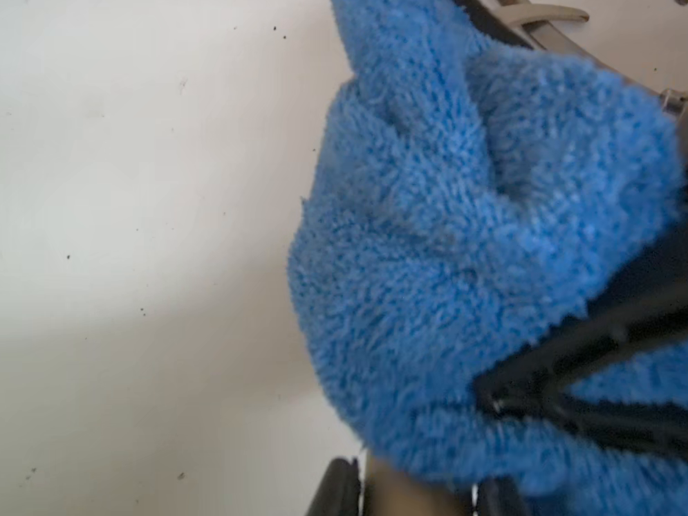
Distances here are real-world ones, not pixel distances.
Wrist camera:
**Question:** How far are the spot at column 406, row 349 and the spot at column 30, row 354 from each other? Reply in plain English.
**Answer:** Straight-line distance, the spot at column 406, row 349 to the spot at column 30, row 354: 18.7 centimeters.

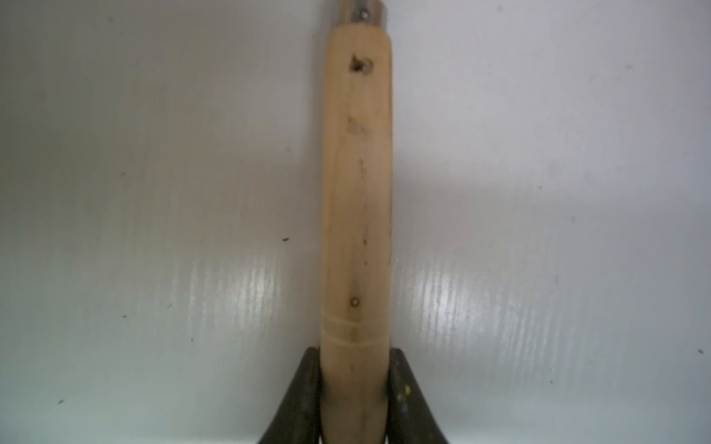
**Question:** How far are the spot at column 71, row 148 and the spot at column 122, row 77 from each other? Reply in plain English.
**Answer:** Straight-line distance, the spot at column 71, row 148 to the spot at column 122, row 77: 2.8 centimeters.

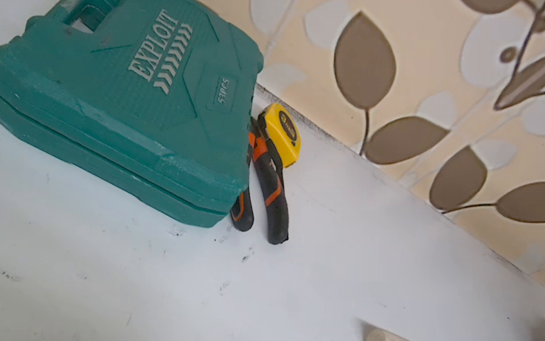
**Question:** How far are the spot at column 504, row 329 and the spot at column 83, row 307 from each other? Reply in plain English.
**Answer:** Straight-line distance, the spot at column 504, row 329 to the spot at column 83, row 307: 51.9 centimeters.

